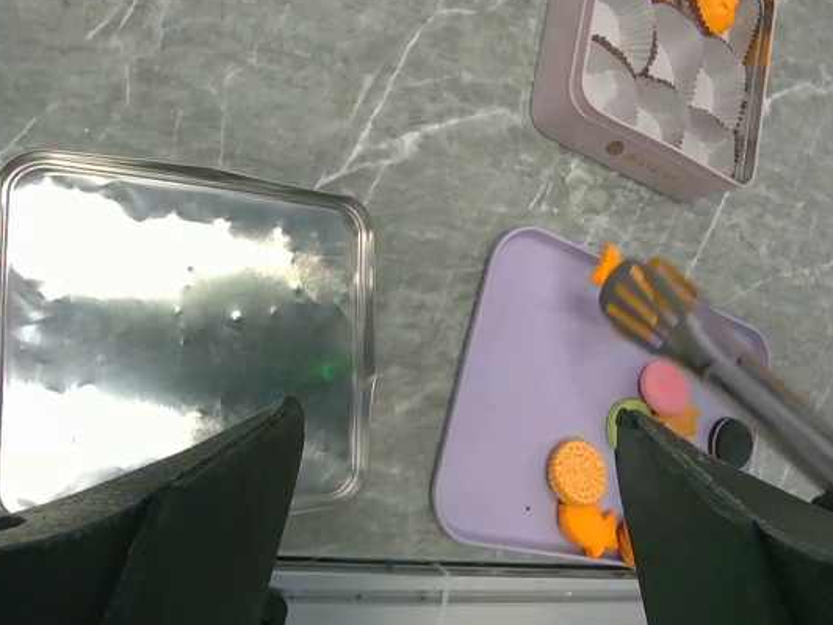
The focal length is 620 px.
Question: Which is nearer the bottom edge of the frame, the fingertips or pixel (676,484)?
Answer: pixel (676,484)

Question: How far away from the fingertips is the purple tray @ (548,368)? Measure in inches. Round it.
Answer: about 12 in

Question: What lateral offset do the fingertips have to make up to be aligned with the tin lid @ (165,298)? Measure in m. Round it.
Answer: 0.16 m to the left

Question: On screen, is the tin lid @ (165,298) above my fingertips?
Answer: yes

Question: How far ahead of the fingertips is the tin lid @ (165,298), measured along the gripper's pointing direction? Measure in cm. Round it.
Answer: about 14 cm

